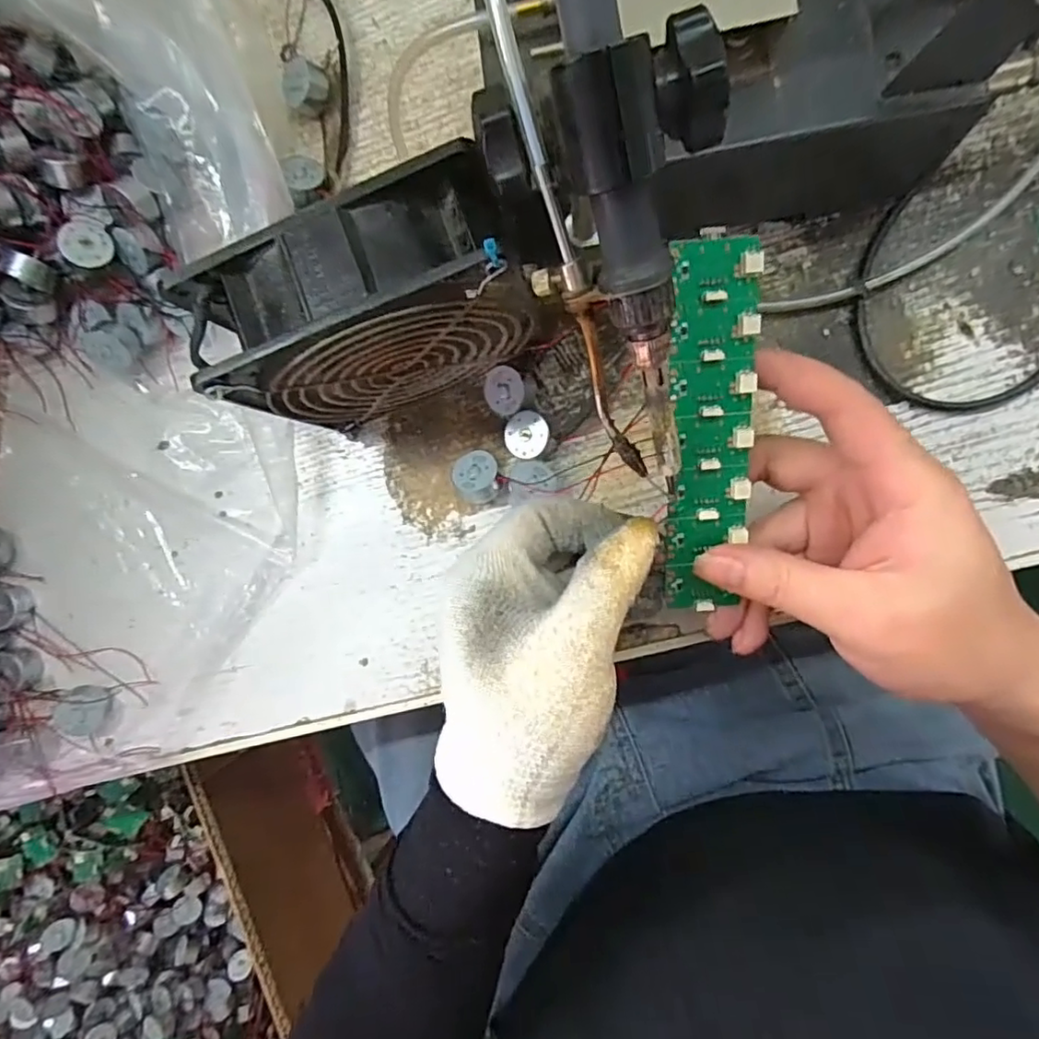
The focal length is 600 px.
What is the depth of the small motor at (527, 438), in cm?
29.9
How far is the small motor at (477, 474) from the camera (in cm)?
30.3
